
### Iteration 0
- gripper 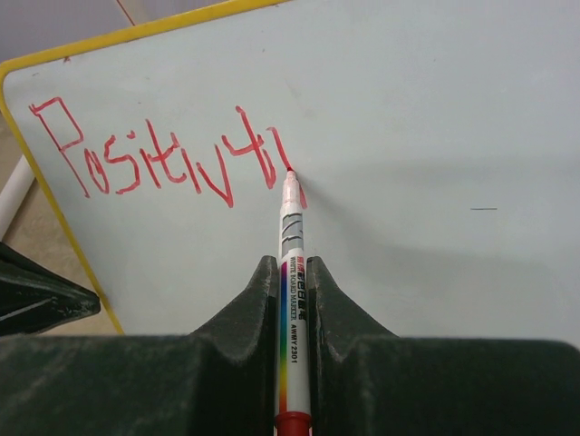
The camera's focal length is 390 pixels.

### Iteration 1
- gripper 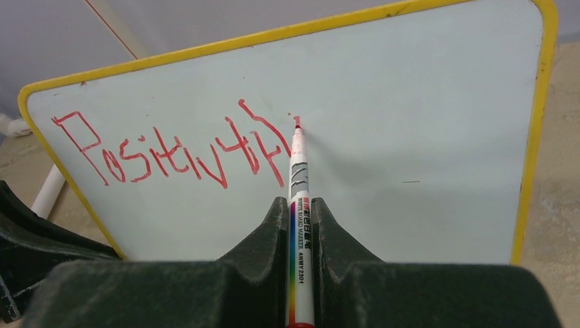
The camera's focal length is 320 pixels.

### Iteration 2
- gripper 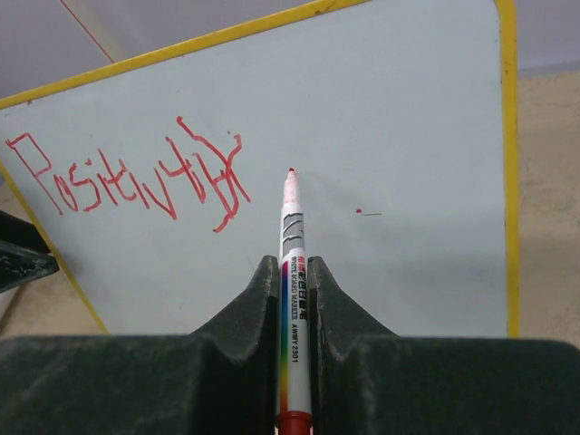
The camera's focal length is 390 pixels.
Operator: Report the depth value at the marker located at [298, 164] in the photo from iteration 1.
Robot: ~0.158 m.

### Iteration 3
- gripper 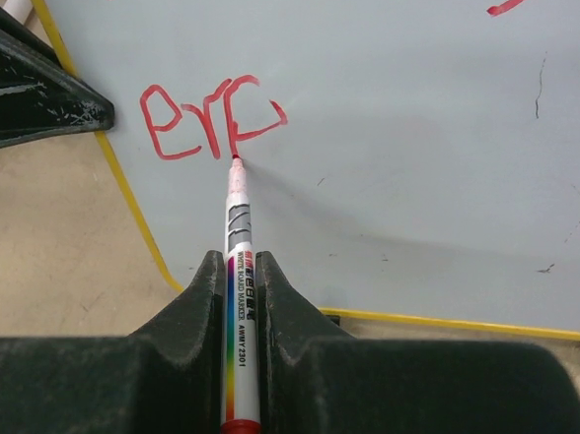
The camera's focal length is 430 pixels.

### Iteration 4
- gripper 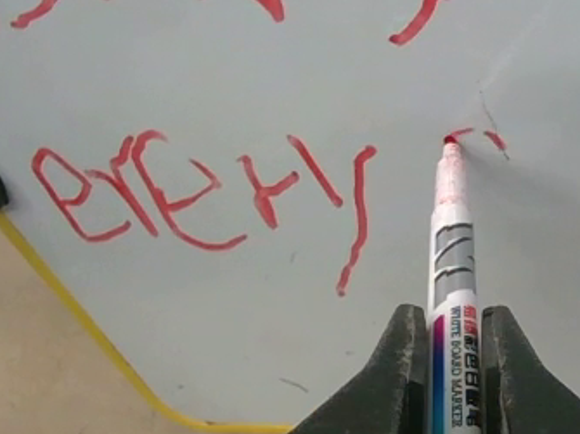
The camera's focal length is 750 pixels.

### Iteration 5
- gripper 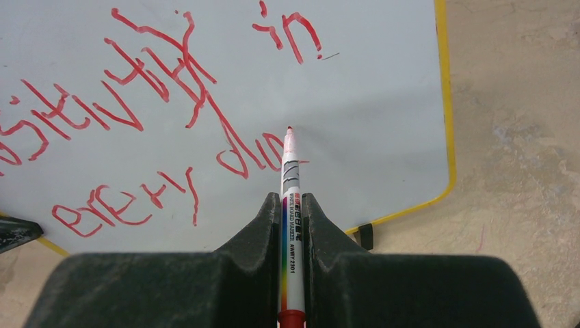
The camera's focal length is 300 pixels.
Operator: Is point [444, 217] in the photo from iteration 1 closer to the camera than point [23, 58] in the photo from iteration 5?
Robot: No.
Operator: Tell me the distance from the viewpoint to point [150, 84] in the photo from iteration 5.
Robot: ~0.166 m.
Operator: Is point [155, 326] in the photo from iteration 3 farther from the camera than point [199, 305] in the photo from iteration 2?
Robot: No.
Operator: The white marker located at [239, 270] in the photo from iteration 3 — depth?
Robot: ~0.125 m.
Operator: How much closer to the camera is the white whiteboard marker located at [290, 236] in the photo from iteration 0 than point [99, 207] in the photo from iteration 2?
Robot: 0.150 m.
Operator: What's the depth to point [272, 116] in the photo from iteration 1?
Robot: ~0.213 m.
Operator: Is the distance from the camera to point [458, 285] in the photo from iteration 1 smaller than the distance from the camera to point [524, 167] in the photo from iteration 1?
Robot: Yes.
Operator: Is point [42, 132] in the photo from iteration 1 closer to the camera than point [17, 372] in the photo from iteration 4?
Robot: Yes.
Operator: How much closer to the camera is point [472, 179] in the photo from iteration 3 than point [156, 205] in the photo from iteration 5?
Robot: 0.042 m.
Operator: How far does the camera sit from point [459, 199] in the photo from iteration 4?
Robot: ~0.167 m.
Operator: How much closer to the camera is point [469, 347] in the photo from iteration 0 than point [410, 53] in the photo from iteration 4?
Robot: 0.152 m.
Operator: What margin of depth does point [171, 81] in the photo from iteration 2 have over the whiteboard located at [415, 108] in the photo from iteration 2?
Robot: ~0.041 m.
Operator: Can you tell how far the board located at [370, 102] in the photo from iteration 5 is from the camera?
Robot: ~0.174 m.
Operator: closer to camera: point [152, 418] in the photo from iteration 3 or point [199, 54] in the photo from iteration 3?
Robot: Point [152, 418] in the photo from iteration 3.
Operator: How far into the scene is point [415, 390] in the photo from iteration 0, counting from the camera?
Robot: ~0.031 m.
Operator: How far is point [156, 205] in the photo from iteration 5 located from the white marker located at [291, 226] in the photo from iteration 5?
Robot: ~0.156 m.
